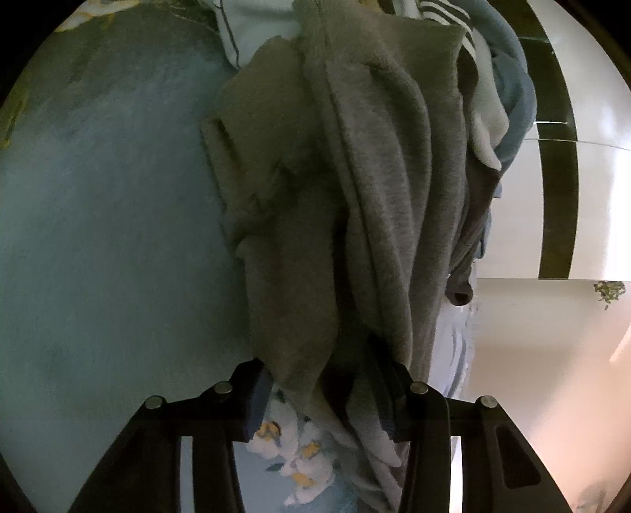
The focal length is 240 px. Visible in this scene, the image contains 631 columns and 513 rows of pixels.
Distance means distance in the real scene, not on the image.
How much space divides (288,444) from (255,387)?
13.0 cm

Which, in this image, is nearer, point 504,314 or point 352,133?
point 352,133

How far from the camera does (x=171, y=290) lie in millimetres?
103

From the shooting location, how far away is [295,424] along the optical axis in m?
0.168

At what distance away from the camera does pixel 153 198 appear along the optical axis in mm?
93

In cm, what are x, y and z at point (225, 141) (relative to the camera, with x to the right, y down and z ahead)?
(-5.1, -7.2, 10.9)

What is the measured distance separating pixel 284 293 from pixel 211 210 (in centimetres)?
6.2

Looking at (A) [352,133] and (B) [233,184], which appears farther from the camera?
(B) [233,184]

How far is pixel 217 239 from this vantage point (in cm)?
12.3

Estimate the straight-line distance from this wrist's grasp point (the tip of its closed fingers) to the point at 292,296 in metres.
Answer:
0.035

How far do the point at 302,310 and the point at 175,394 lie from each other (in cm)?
8.4

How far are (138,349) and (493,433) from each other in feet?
0.480

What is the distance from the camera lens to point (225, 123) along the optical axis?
0.102m

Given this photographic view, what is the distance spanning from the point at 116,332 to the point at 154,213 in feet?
0.196

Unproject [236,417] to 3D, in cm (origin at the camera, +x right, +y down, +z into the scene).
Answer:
(-2.5, 4.3, 6.1)

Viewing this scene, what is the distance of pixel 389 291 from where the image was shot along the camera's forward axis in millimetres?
92

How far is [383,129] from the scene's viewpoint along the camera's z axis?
0.264 ft

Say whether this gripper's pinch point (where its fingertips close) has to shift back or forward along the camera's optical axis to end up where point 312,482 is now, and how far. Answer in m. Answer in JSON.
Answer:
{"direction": "forward", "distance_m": 0.050}

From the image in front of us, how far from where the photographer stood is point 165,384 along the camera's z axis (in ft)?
0.318

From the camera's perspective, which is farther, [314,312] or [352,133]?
[314,312]

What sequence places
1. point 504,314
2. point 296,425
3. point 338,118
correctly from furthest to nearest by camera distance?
point 504,314, point 296,425, point 338,118

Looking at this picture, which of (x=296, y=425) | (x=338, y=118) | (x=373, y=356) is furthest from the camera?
(x=296, y=425)

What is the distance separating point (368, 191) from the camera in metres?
0.081

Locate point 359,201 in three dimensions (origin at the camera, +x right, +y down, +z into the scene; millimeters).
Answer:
(15, -27, 85)

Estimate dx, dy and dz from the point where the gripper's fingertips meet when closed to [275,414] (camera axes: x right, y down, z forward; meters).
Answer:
(-0.032, 0.068, 0.023)

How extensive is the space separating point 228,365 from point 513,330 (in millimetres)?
1907

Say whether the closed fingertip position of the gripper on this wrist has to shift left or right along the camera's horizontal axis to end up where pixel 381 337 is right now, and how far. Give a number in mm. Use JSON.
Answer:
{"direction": "right", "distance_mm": 28}
